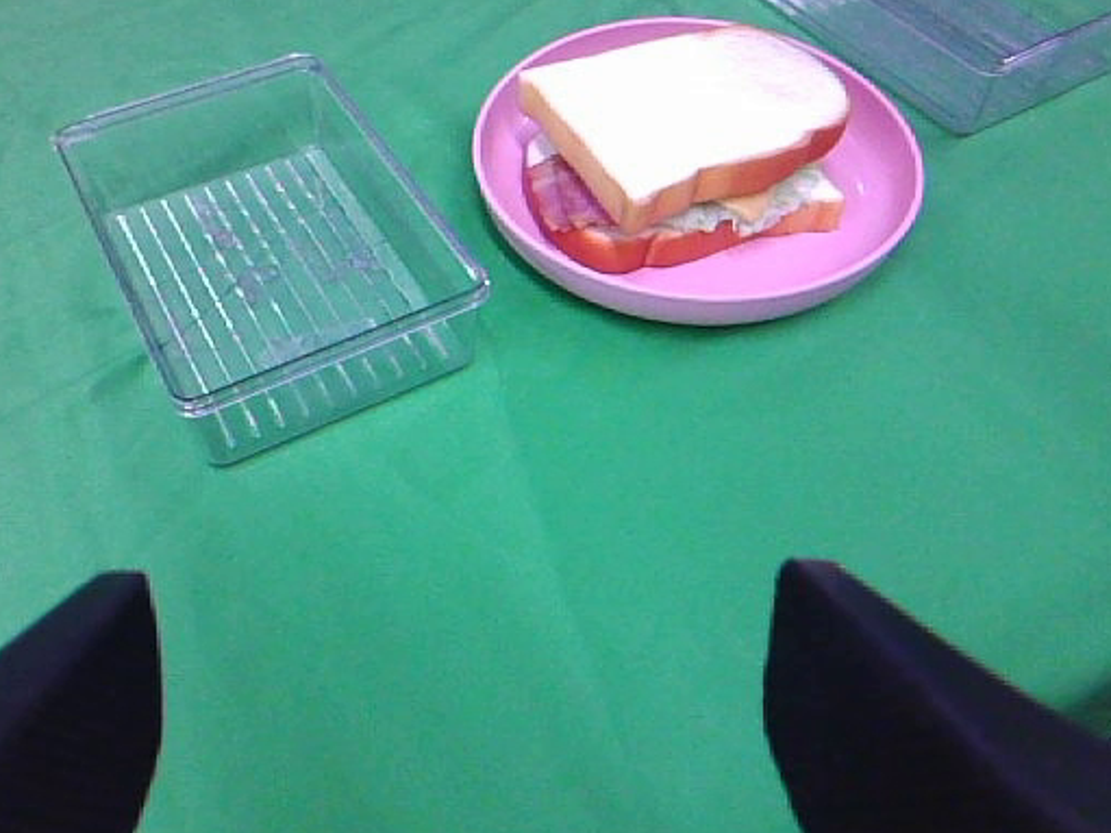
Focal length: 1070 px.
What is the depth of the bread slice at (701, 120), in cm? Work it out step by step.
Physical size ≈ 13.6 cm
Endpoints: (562, 155), (842, 85)
Size in pixels = sqrt((842 - 562)^2 + (155 - 85)^2) = 289 px
Distance = focal length * physical size / size in pixels = 1070 * 13.6 / 289 = 50.4 cm
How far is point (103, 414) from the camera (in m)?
0.453
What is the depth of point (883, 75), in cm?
59.2
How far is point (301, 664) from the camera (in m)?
0.379
